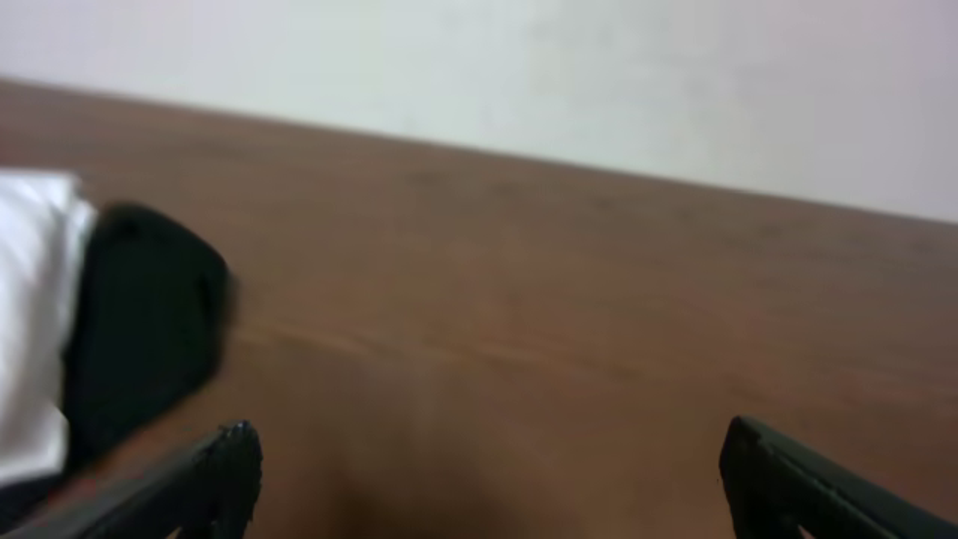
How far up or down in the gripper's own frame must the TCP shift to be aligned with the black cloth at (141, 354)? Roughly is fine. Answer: 0.07 meters down
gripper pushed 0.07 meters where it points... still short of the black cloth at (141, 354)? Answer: Yes
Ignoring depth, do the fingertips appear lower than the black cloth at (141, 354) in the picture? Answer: Yes
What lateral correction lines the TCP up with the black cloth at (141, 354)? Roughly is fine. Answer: 0.17 meters left
